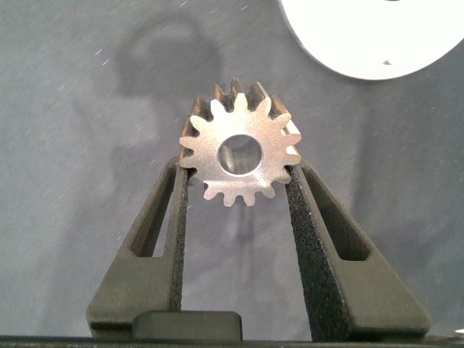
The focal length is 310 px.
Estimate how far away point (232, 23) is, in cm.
18.8
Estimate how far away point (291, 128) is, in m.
0.105
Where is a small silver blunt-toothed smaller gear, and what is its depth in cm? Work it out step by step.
Pixel: (221, 125)
Edge pixels: (191, 178), (287, 110)
Size in the image = √((287 − 191)² + (178 − 110)²) = 118 px
True size ≈ 3.9 cm
Distance from the camera = focal length × true size / size in the image = 310 × 3.9 / 118 = 10.2 cm
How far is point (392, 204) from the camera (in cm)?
24.8
